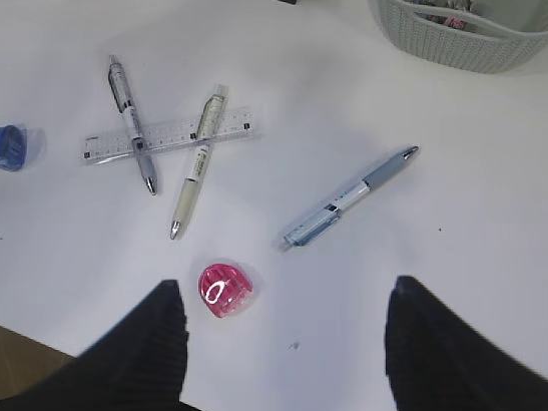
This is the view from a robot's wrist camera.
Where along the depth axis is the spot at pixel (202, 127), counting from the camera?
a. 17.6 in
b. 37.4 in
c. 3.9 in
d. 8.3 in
a
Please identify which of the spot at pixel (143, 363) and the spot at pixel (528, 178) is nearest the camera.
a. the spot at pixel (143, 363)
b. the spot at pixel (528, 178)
a
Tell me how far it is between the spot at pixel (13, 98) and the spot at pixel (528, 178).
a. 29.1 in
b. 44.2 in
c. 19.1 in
c
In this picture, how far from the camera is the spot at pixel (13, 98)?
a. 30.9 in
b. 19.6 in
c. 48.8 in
b
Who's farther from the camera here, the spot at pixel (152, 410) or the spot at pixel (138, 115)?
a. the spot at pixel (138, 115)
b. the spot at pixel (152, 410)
a
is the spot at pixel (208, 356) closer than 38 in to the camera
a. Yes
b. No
a
